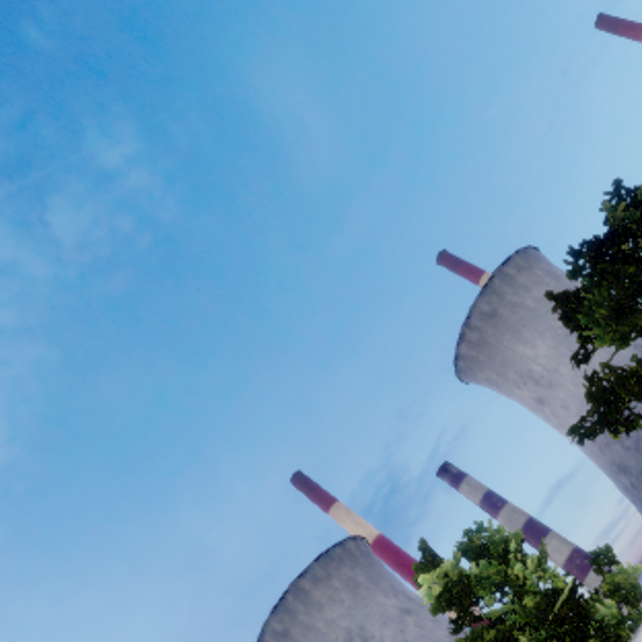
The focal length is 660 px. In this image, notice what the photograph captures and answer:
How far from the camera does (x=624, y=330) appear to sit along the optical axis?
650 inches

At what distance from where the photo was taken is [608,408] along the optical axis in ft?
53.4

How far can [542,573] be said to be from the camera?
14415 millimetres

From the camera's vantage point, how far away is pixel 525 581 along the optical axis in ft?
47.6

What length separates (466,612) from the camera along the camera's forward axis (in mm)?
14883

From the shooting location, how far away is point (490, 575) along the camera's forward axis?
14.8m

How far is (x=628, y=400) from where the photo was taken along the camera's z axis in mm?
16441

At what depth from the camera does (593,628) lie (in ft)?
44.4

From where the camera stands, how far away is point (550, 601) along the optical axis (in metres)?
14.6
